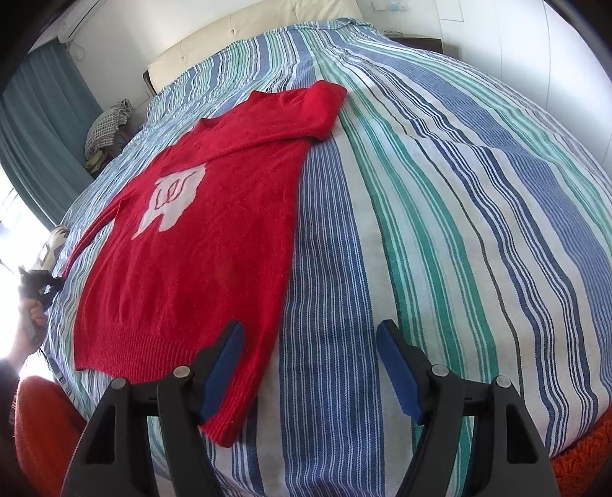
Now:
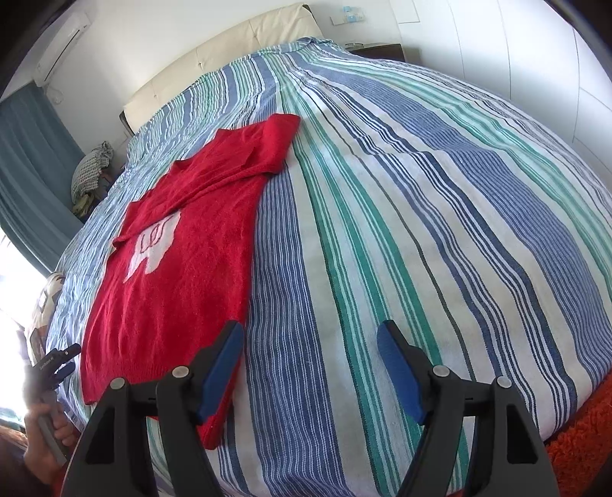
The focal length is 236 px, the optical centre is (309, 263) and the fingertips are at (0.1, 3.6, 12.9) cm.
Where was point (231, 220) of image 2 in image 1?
[269, 180]
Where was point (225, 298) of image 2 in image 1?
[258, 267]
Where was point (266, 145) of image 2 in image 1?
[310, 109]
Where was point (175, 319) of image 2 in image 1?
[192, 286]
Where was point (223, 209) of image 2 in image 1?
[259, 169]
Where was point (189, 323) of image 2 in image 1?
[210, 292]
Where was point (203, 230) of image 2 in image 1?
[233, 188]
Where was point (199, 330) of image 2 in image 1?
[222, 302]
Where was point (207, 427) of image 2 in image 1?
[223, 423]
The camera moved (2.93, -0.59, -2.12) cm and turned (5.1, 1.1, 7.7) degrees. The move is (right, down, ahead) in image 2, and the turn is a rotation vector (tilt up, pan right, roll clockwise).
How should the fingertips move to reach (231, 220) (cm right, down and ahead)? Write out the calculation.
Match in image 1: (269, 180)
Lens distortion: too large to triangulate
Depth ≈ 21.0 cm
Right of the camera ≈ -7.3 cm
Down from the camera ≈ -4.1 cm
Offset = (right, down, depth) - fingertips = (-7.3, -4.1, 21.0) - (0.1, 3.6, 12.9) = (-7.4, -7.7, 8.1) cm
Between the fingers? no
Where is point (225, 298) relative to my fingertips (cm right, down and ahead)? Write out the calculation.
Match in image 1: (258, 267)
Lens distortion: too large to triangulate
Depth ≈ 16.4 cm
Right of the camera ≈ -6.2 cm
Down from the camera ≈ 2.6 cm
Offset = (right, down, depth) - fingertips = (-6.2, 2.6, 16.4) - (0.1, 3.6, 12.9) = (-6.3, -1.0, 3.5) cm
Between the fingers? no
